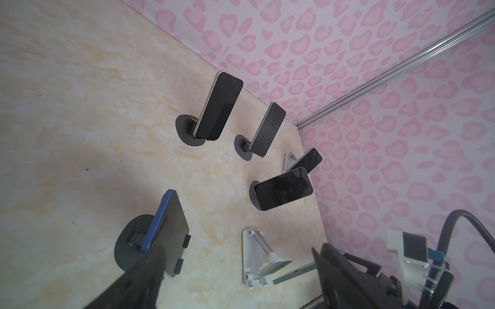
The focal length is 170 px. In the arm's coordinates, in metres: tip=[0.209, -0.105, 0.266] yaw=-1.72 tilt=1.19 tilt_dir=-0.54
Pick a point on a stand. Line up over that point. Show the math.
Stand: pixel (257, 257)
Where the gripper would land: (114, 267)
Gap right in the image ~ 0.310 m
Gap up in the image ~ 0.022 m
Image right, in the arm's axes = (cos(yaw), sin(yaw)) = (cos(-1.72), sin(-1.72)) = (-0.149, -0.989)
Image up, in the arm's axes = (-sin(yaw), cos(yaw)) = (0.989, -0.149)
Move = gap right * image right + gap up * image up = 0.310 * (-0.149, -0.989) + 0.022 * (0.989, -0.149) = (-0.024, -0.310) m
Target = tip + move = (0.209, -0.105) + (-0.024, -0.310) = (0.185, -0.415) m
Length of the move = sqrt((-0.024)**2 + (-0.310)**2) = 0.311 m
Lined up before the move (within 0.02 m)? 0.311 >= 0.02, so no
